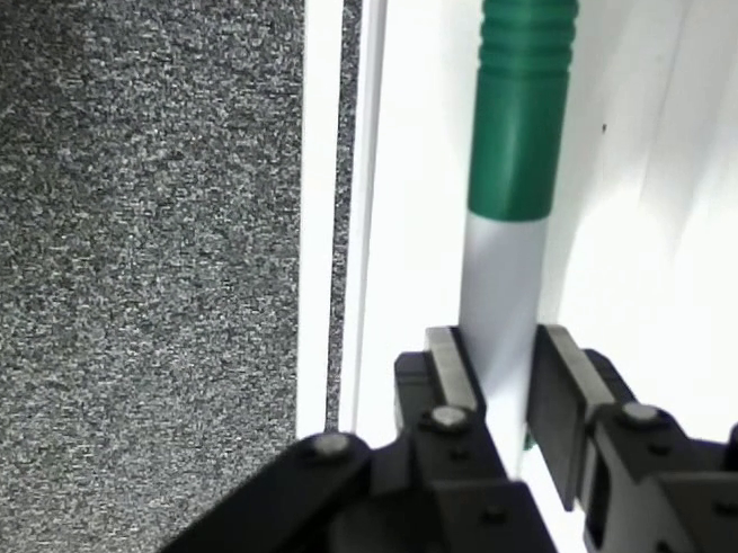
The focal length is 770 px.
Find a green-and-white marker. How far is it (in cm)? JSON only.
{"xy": [526, 34], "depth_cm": 14.1}
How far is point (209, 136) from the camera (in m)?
0.79
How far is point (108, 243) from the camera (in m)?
0.82
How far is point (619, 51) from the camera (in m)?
0.18
